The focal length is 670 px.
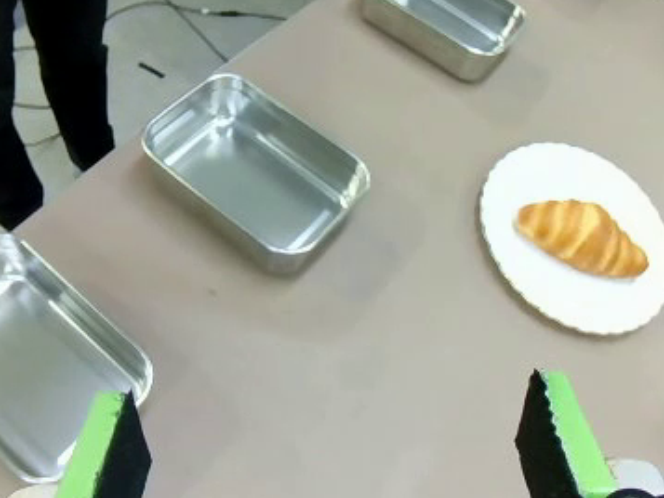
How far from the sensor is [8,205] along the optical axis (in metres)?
1.351

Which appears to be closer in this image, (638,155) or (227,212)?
(227,212)

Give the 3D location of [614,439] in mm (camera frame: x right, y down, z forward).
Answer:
(261, 175, 567)

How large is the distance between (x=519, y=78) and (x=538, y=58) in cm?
5.9

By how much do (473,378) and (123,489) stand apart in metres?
0.486

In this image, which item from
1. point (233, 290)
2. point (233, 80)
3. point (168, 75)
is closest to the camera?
point (233, 290)

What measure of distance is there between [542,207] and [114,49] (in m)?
1.563

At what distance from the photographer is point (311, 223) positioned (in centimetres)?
61.0

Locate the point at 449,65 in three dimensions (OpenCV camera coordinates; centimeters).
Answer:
(13.6, -20.7, 74.4)

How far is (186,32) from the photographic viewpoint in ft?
6.352

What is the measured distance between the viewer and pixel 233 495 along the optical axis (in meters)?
0.483

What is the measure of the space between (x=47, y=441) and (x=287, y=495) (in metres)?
0.189

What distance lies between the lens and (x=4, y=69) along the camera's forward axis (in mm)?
1029

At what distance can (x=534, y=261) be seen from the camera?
63.5 centimetres

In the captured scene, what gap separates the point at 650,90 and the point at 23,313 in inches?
31.44

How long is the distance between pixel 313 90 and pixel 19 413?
43.6 centimetres

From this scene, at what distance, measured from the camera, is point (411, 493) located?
0.511 meters

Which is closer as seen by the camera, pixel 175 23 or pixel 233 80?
pixel 233 80

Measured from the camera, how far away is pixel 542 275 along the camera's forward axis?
62.8cm

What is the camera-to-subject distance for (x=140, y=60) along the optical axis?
184.7cm

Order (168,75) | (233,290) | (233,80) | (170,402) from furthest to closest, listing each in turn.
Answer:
(168,75)
(233,80)
(233,290)
(170,402)

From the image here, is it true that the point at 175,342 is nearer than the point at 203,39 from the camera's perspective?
Yes

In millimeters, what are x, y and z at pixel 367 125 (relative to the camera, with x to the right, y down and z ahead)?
(38, -128, 693)
